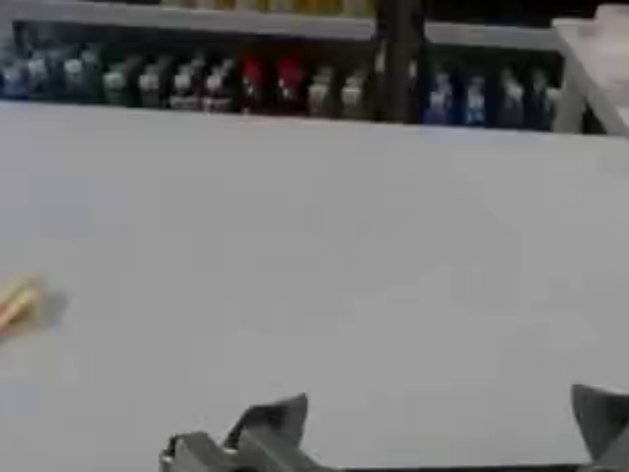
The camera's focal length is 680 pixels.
- how far away is the spot at 619,9 from the camera in this shot
I need it in feet. Format: JSON
- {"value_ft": 3.4}
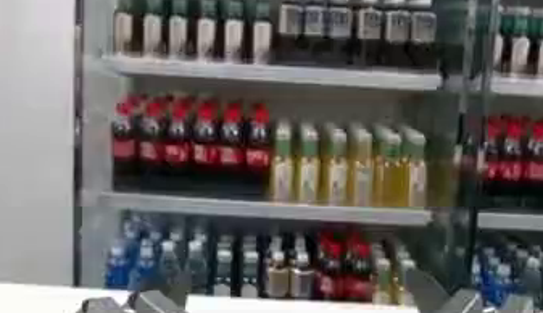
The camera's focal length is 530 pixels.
- how far away is the spot at 41,273 from the camera in this shot
I need it in feet. Format: JSON
- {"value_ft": 6.8}
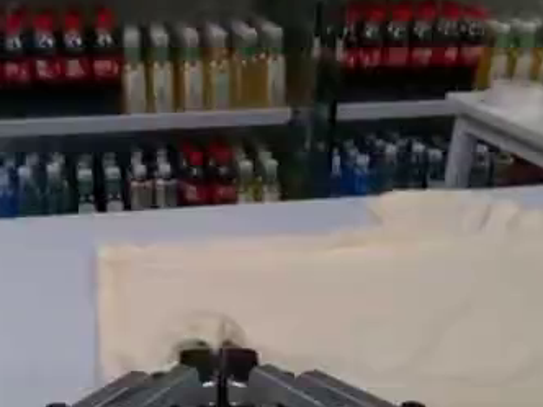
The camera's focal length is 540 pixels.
- how far away is the spot at 493,159 from the camera in this shot
I need it in feet. Format: JSON
- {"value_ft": 5.4}
